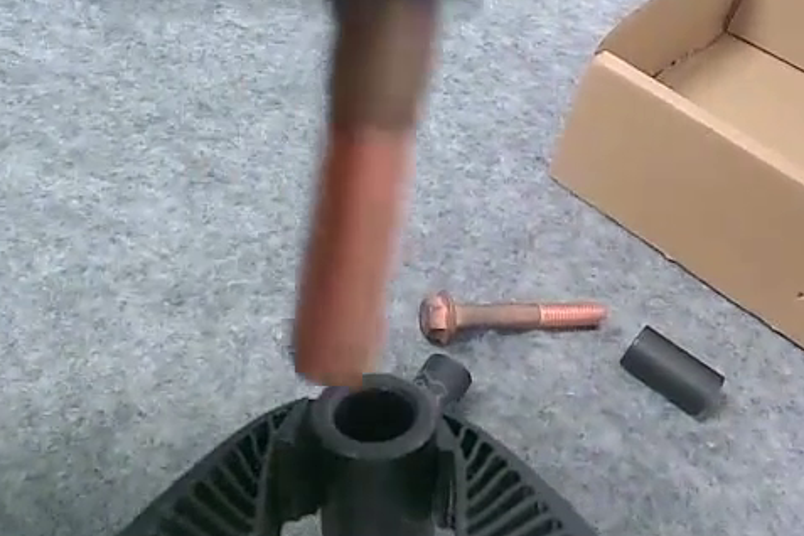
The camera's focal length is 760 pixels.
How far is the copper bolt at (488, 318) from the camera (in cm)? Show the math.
True size ≈ 7.4 cm
Edges: (418, 318), (604, 318)
Size in the image = 604 − 418 = 186 px
Distance = focal length × true size / size in the image = 760 × 7.4 / 186 = 30.2 cm
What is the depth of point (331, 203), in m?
0.092
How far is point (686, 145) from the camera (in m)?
0.291
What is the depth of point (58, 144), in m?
0.322
